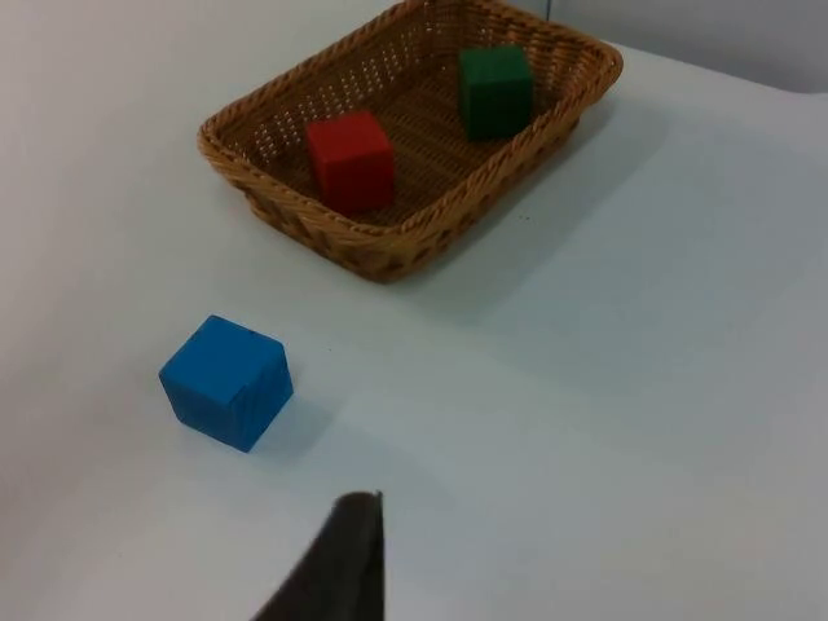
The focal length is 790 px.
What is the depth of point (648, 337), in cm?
50.2
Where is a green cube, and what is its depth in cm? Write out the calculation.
Pixel: (496, 74)
Edge pixels: (496, 47), (496, 139)
Apparent size = 139 - 47 = 92 px
True size: about 6.8 cm
Depth = focal length * true size / apparent size = 790 * 6.8 / 92 = 58.4 cm
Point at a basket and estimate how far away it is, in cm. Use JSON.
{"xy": [392, 70], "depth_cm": 65.9}
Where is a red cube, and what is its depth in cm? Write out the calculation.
Pixel: (352, 154)
Edge pixels: (343, 116), (364, 210)
Apparent size = sqrt((364 - 343)^2 + (210 - 116)^2) = 96 px
True size: about 6.5 cm
Depth = focal length * true size / apparent size = 790 * 6.5 / 96 = 53.5 cm
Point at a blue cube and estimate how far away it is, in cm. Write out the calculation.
Pixel: (228, 384)
Edge pixels: (192, 428), (261, 335)
Apparent size = sqrt((261 - 192)^2 + (428 - 335)^2) = 116 px
True size: about 6.8 cm
Depth = focal length * true size / apparent size = 790 * 6.8 / 116 = 46.3 cm
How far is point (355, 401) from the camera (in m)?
0.474
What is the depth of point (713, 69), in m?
0.726
